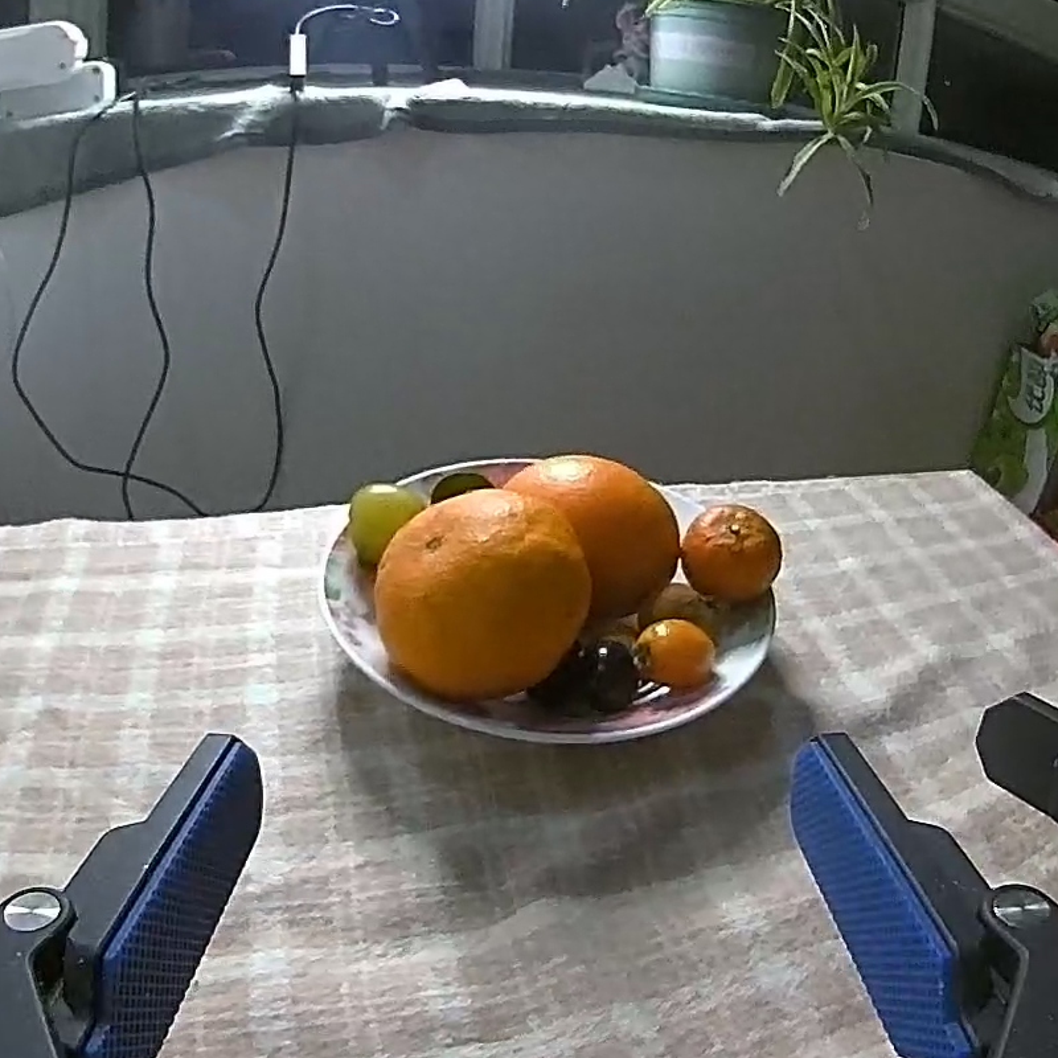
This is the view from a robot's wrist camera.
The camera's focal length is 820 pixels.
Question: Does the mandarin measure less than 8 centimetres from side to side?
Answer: yes

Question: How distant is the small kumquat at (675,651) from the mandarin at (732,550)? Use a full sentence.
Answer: The estimated distance from the small kumquat to the mandarin is 4.8 centimetres.

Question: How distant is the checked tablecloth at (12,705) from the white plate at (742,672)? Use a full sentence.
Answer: Between the white plate and the checked tablecloth, the distance is 27.6 centimetres.

